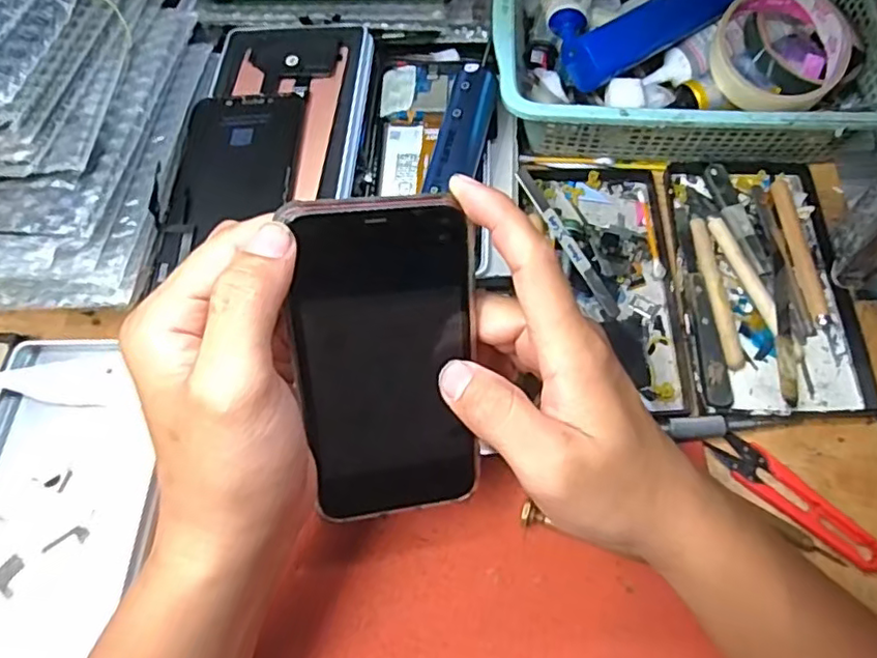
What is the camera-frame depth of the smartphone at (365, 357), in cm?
26.7
